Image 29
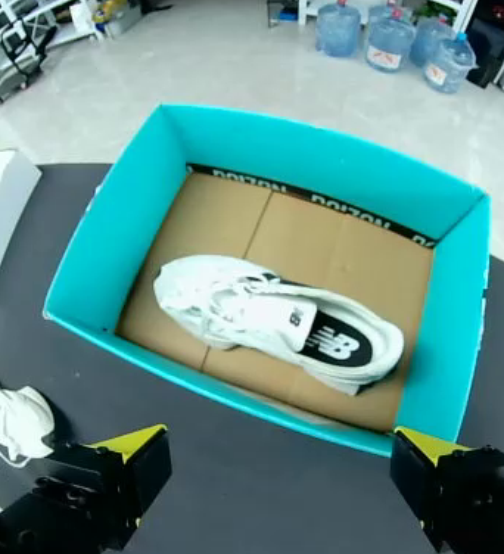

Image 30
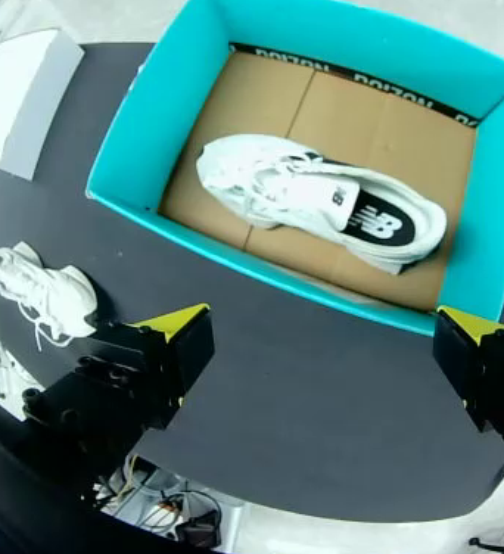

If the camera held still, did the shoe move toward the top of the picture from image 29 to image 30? yes
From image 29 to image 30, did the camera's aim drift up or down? down
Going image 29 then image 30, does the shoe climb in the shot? yes
